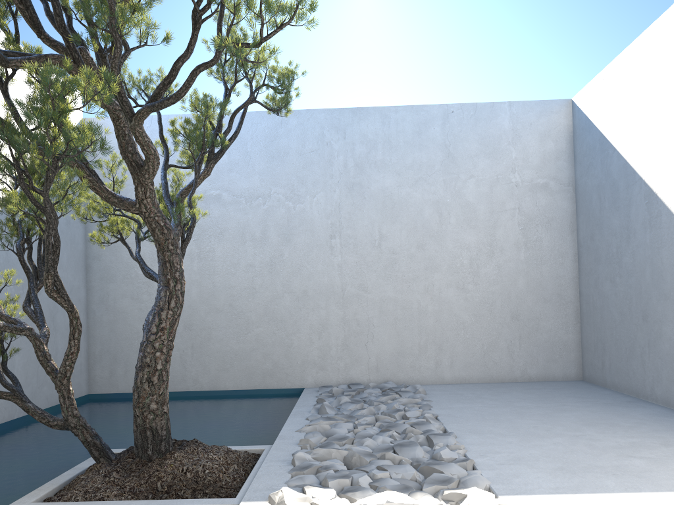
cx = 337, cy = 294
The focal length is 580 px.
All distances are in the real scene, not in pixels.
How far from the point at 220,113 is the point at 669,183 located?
3.06m

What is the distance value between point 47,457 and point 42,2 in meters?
2.48

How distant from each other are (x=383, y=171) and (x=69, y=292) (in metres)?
3.20

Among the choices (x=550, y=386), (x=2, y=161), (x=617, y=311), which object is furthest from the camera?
(x=550, y=386)

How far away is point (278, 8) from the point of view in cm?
182

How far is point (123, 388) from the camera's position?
18.9 ft

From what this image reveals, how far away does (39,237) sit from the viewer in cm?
315

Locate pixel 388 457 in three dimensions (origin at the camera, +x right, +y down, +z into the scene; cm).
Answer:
(25, 81, 290)

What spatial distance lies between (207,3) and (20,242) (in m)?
1.80

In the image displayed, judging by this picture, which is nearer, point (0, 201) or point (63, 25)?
point (63, 25)

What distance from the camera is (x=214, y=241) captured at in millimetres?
5764

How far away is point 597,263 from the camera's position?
5232mm

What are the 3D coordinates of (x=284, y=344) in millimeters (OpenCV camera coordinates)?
(-521, 494, 5725)

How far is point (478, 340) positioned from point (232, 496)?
3.64m

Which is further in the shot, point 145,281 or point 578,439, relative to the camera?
point 145,281

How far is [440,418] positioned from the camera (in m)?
4.00

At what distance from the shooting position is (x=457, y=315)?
569 centimetres

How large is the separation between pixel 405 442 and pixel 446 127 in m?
3.62

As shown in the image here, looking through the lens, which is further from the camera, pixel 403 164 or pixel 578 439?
pixel 403 164

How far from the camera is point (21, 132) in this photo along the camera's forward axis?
7.12ft

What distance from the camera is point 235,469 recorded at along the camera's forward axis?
2.86m

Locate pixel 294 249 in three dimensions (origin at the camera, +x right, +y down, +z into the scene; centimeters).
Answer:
(-42, -45, 574)

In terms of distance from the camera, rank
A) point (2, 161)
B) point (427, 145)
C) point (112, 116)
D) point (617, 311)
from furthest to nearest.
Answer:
point (427, 145) > point (617, 311) > point (112, 116) > point (2, 161)
